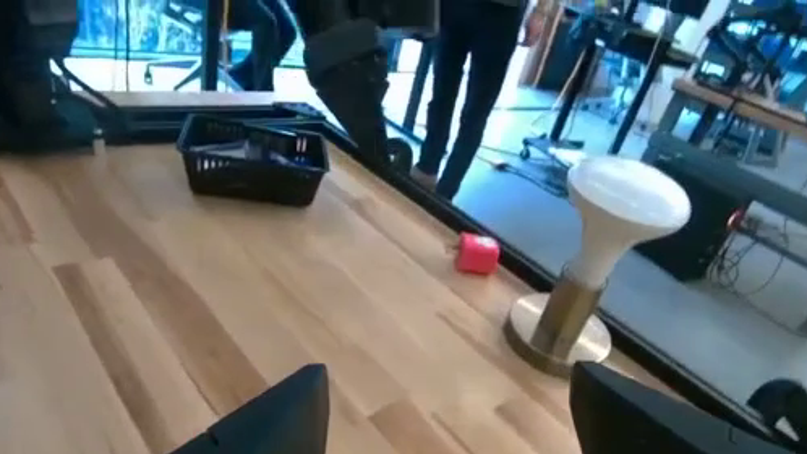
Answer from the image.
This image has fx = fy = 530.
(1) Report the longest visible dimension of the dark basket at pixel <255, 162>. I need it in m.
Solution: ~0.147 meters
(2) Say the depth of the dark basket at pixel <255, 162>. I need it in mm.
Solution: ~554 millimeters
